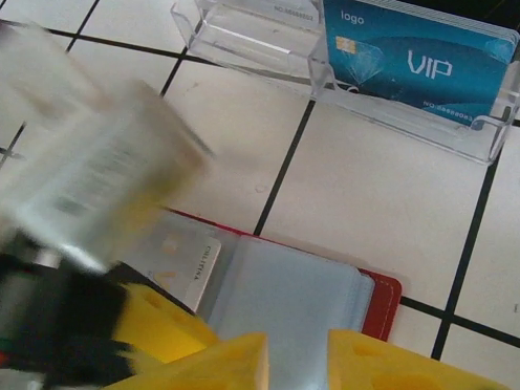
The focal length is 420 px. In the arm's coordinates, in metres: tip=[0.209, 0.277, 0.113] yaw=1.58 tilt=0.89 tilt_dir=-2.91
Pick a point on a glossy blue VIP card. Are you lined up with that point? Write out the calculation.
Glossy blue VIP card: at (418, 62)
Where the gripper would land if it went straight down: (356, 362)
Offset right in the picture ≈ 0.043 m
Offset up in the picture ≈ 0.126 m
Picture right, in the arm's axes = (cos(yaw), sin(yaw)) = (cos(1.58), sin(1.58)) = (-0.009, 1.000)
Picture up, in the arm's axes = (-sin(yaw), cos(yaw)) = (-1.000, -0.009)
Move = offset right · picture right + offset up · picture up = 0.043 · (-0.009, 1.000) + 0.126 · (-1.000, -0.009) = (-0.126, 0.042) m
Target = tip + move = (0.209, 0.277) + (-0.126, 0.042) = (0.083, 0.319) m
Length of the move = √((-0.126)² + 0.042²) = 0.133 m
Lined up (within 0.02 m)? 0.133 ≥ 0.02, so no
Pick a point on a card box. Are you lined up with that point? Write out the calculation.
Card box: at (246, 34)
Where the gripper would land if it went straight down: (356, 362)
Offset right in the picture ≈ -0.053 m
Offset up in the picture ≈ 0.194 m
Picture right, in the arm's axes = (cos(yaw), sin(yaw)) = (cos(1.58), sin(1.58)) = (-0.009, 1.000)
Picture up, in the arm's axes = (-sin(yaw), cos(yaw)) = (-1.000, -0.009)
Move = offset right · picture right + offset up · picture up = -0.053 · (-0.009, 1.000) + 0.194 · (-1.000, -0.009) = (-0.194, -0.055) m
Target = tip + move = (0.209, 0.277) + (-0.194, -0.055) = (0.015, 0.222) m
Length of the move = √((-0.194)² + (-0.055)²) = 0.202 m
Lined up (within 0.02 m)? 0.202 ≥ 0.02, so no
